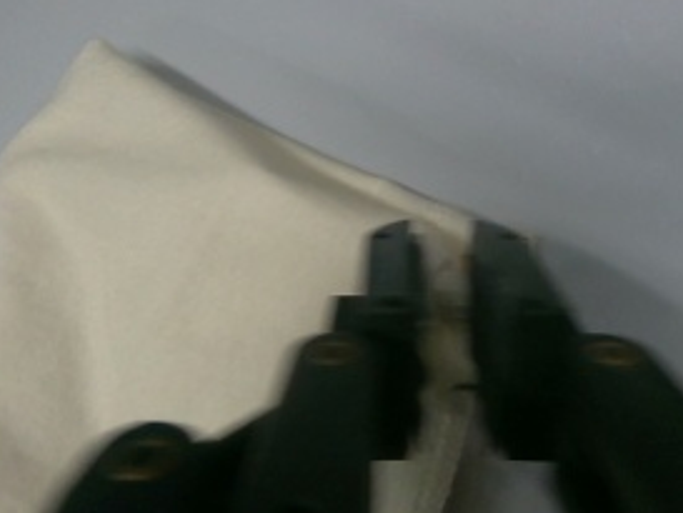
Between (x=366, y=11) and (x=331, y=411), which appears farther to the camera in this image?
(x=366, y=11)

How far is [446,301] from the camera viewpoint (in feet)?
0.315

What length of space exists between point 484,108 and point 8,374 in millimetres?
128

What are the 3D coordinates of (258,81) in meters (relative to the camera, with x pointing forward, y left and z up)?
(0.153, 0.023, 0.049)

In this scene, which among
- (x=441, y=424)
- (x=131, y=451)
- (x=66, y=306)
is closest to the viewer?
(x=131, y=451)

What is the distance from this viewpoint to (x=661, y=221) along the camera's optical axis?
0.112 metres

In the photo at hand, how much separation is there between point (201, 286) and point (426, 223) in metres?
0.052

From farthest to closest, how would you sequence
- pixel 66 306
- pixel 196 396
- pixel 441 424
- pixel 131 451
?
pixel 66 306 > pixel 196 396 > pixel 441 424 > pixel 131 451

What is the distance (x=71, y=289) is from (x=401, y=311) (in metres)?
0.096

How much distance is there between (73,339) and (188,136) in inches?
2.20

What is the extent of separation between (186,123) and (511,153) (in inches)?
3.29

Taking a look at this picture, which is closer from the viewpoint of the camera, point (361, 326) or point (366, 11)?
point (361, 326)

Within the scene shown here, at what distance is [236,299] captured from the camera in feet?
0.388

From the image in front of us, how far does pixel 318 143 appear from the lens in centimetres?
14.1

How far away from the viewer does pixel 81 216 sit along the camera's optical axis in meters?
0.145

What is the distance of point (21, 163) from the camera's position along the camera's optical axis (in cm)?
16.0

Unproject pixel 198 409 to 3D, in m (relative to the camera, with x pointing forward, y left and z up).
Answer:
(0.111, 0.028, -0.030)

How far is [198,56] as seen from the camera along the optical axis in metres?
0.162

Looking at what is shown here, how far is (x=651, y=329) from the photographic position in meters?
0.107

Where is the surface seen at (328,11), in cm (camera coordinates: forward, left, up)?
(15.3, 0.3, 7.0)

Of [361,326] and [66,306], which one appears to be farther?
[66,306]

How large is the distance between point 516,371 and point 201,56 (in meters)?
0.132

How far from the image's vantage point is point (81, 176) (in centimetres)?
15.1
